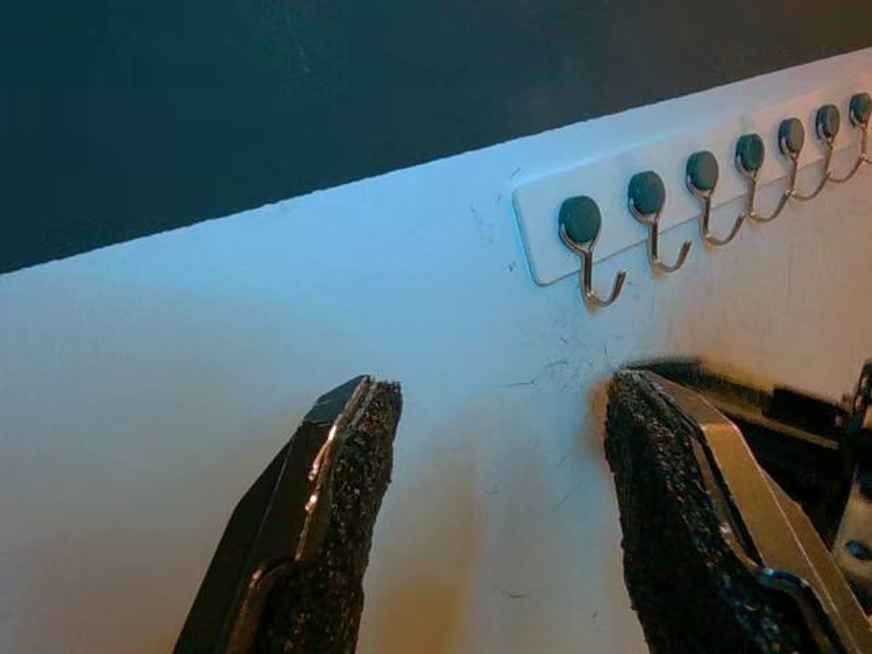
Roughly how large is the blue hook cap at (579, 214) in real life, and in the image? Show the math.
Physical size ≈ 1.7 cm
Edge pixels: (579, 196), (579, 243)
Apparent size = 243 - 196 = 47 px
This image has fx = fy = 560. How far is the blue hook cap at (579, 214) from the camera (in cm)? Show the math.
Distance = focal length · physical size / apparent size = 560 · 1.7 / 47 = 20.3 cm
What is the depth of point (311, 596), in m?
0.068
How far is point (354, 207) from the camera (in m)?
0.163
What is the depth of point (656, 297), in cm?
23.0
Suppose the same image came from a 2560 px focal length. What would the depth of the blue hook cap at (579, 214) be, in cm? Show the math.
Distance = focal length · physical size / apparent size = 2560 · 1.7 / 47 = 92.6 cm
